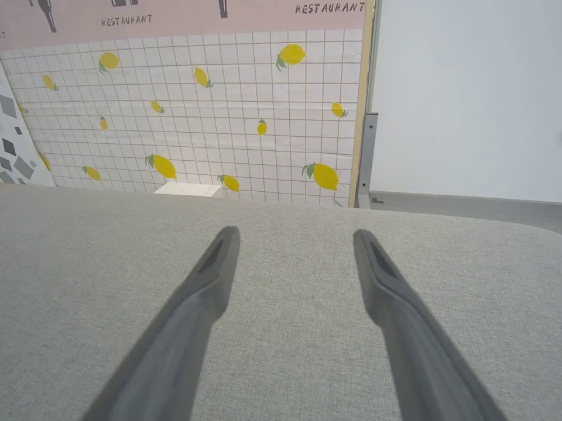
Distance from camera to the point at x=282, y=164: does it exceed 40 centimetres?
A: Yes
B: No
A: Yes
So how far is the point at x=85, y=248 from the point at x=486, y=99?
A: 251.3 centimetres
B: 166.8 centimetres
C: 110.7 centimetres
C: 110.7 centimetres
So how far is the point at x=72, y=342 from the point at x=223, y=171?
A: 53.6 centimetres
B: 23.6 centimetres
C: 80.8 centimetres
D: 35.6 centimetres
C: 80.8 centimetres
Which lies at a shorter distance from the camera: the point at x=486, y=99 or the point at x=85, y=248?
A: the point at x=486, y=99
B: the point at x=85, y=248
B: the point at x=85, y=248
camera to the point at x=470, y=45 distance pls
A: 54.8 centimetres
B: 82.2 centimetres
B: 82.2 centimetres
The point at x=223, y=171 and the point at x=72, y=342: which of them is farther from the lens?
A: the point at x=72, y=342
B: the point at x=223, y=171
B: the point at x=223, y=171
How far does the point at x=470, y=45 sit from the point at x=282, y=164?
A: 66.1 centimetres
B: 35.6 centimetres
A: 66.1 centimetres
